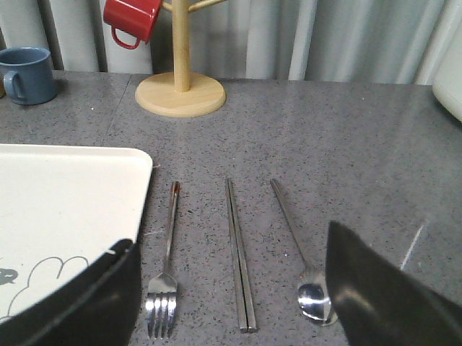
Input: Of the two ends of the x-interval covering the fork at <167, 267> and the spoon at <299, 249>, which, left or right, is set by the fork at <167, 267>?
Output: left
Input: Seen from behind a backlit sign showing this photo, does the spoon at <299, 249> appear to the left or right of the fork at <167, 267>?
Output: left
